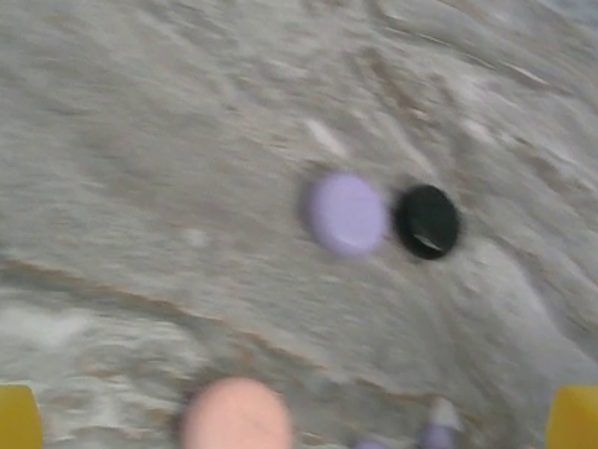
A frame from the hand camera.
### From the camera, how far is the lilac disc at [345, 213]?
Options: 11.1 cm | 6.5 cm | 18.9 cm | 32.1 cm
32.1 cm

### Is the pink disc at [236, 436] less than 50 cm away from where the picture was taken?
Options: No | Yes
Yes

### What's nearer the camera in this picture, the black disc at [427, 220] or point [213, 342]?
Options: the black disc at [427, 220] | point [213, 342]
point [213, 342]

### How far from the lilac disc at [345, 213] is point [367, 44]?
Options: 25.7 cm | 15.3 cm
15.3 cm

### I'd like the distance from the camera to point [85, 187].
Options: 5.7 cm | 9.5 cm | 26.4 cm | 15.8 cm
26.4 cm

